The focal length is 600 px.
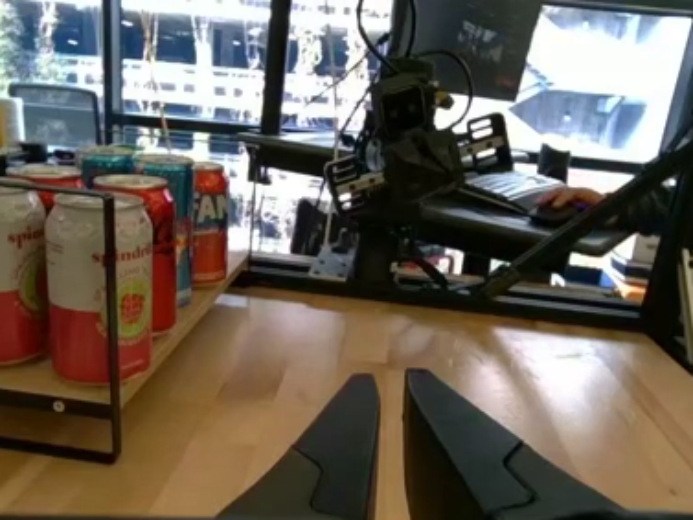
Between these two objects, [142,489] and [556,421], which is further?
[556,421]

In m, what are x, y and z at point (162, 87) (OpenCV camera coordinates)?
(-1.023, -0.955, 3.306)

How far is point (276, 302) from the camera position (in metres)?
0.714

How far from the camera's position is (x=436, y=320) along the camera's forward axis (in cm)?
71.1

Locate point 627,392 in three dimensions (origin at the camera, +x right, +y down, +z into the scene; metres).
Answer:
(0.273, 0.129, 0.581)

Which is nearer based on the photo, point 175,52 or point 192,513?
point 192,513

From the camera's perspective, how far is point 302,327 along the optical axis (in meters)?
0.646

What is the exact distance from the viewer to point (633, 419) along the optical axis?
527mm

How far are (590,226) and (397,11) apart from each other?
47.4cm

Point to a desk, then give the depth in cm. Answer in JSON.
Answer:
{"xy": [478, 226], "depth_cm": 97.9}

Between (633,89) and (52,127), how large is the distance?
3.114 metres

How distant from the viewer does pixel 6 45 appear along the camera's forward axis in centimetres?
311.3

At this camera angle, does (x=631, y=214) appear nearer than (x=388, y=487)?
No

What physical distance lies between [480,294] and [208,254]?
0.351 metres

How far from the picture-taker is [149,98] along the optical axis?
10.854ft

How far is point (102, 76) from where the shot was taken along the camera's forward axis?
322.0cm

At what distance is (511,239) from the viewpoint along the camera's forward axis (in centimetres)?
96.6

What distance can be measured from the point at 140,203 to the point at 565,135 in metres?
3.530
